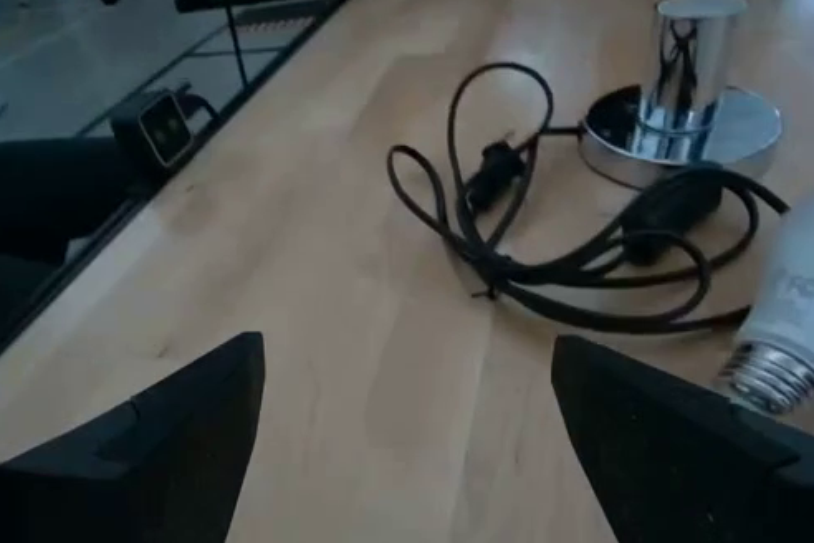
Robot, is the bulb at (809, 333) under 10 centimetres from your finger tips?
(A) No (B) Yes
A
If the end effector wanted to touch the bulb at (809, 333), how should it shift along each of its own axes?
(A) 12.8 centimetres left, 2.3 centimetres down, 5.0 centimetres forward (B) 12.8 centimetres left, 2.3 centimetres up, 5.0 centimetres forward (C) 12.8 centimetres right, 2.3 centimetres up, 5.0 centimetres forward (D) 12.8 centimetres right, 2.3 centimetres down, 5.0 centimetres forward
D
